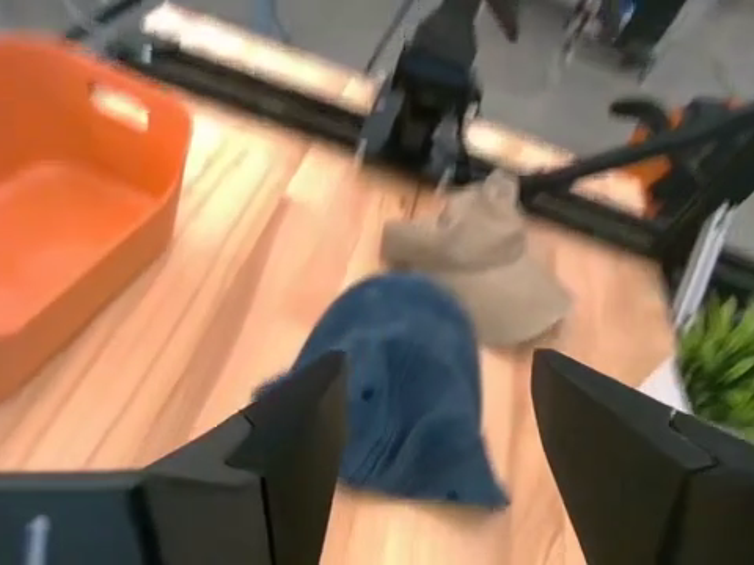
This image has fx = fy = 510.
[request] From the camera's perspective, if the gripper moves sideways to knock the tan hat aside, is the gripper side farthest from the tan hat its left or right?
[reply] Left
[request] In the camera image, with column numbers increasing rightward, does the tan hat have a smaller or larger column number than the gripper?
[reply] Larger
